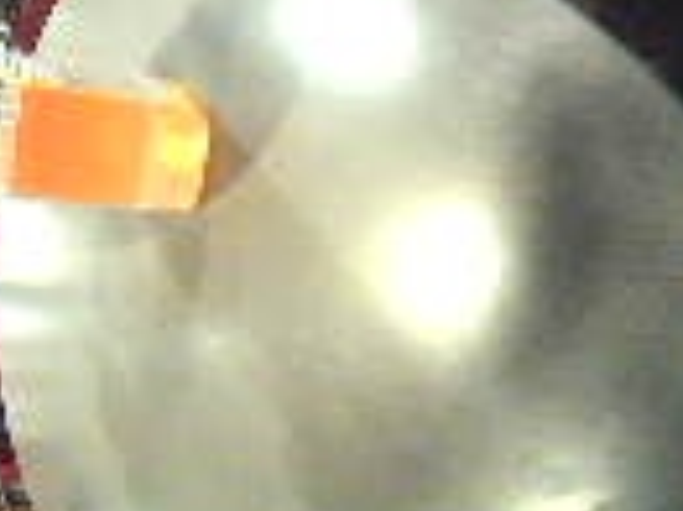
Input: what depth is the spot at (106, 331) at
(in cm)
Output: 18.9 centimeters.
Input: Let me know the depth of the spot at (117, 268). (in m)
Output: 0.175 meters.
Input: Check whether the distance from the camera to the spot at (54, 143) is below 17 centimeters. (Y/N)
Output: Y.
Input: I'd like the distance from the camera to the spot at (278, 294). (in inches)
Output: 4.1 inches.
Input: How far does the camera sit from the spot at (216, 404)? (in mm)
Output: 129 millimeters.
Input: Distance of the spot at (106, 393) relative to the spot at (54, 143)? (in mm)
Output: 161 millimeters.
